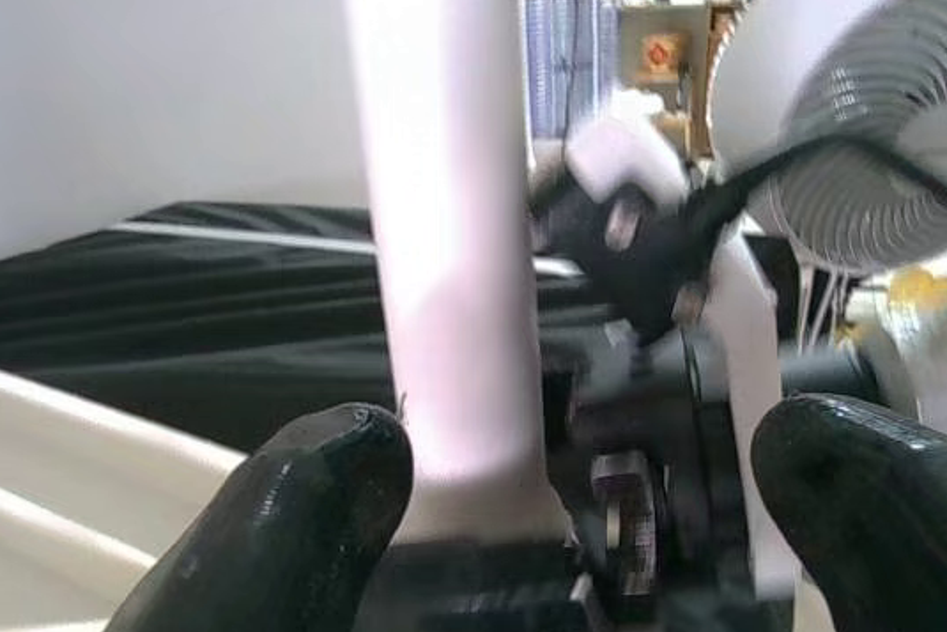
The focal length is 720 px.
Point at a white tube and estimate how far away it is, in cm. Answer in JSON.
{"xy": [438, 55], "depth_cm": 13.4}
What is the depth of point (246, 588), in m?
0.062
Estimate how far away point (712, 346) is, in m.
0.147
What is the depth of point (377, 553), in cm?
9.1
